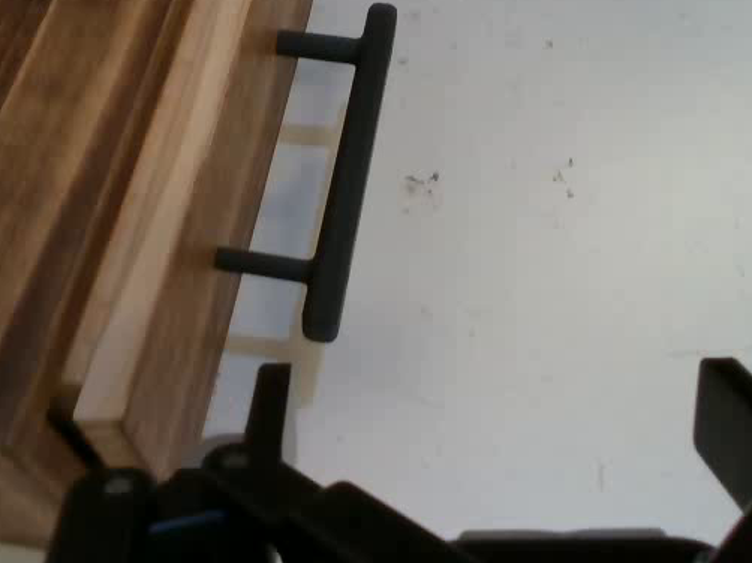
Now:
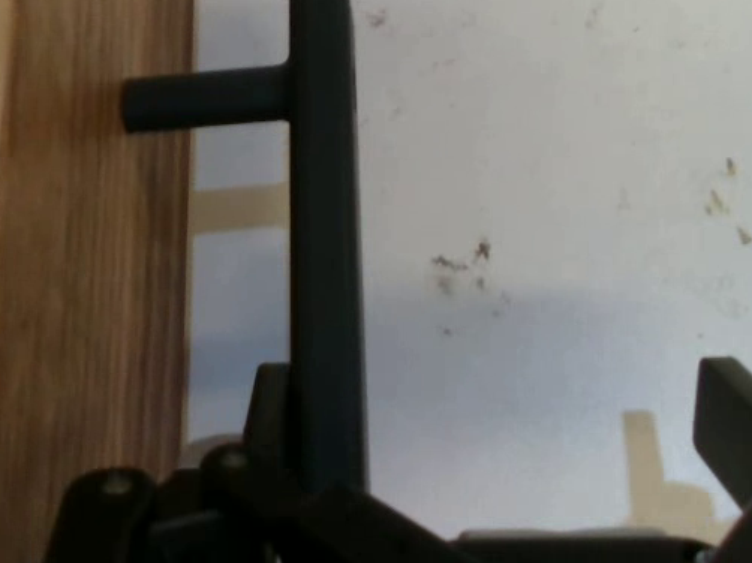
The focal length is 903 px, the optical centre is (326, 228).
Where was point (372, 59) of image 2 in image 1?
[395, 78]
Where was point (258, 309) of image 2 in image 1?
[306, 184]
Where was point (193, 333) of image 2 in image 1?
[268, 189]
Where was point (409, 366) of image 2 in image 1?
[383, 223]
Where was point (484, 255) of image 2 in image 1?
[434, 179]
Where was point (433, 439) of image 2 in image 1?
[388, 258]
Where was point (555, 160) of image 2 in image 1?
[482, 143]
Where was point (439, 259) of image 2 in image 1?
[410, 177]
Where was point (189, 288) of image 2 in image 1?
[270, 167]
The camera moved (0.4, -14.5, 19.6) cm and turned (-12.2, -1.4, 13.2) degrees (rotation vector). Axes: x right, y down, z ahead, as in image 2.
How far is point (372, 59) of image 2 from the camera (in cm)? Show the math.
Match in image 1: (395, 78)
Lens distortion: small
With the camera's turn undone = (395, 78) rotated by (12.2, 1.4, -13.2) degrees = (361, -144)
Shift in y = -144 - 59 = -203 px
Pixels from centre = -144 - 228 = -372 px
Depth = (focal length * move down - pixels from centre * move ahead) / shift = (903 * (-14.5) - (-372) * 19.6) / (-203) = (-13093.5 - (-7291.2)) / (-203) = -5802.3 / (-203) = 28.6 cm
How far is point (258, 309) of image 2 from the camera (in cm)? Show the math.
Match in image 1: (306, 184)
Lens distortion: small
With the camera's turn undone = (306, 184) rotated by (12.2, 1.4, -13.2) degrees = (295, -9)
Shift in y = -9 - 309 = -318 px
Pixels from centre = -9 - 228 = -237 px
Depth = (focal length * move down - pixels from centre * move ahead) / shift = (903 * (-14.5) - (-237) * 19.6) / (-318) = (-13093.5 - (-4645.2)) / (-318) = -8448.3 / (-318) = 26.6 cm
